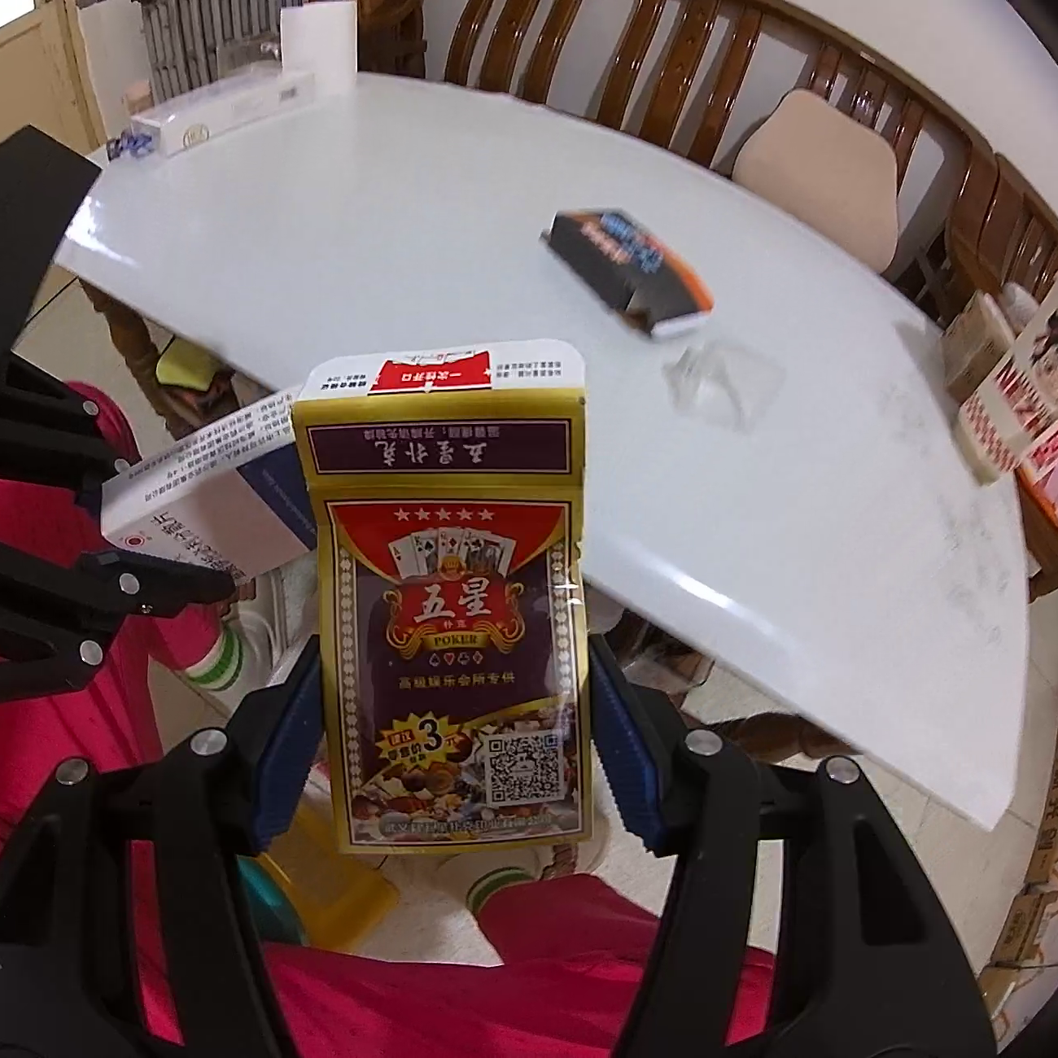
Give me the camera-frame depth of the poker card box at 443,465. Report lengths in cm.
9.7 centimetres
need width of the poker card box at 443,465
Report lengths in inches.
2.2 inches
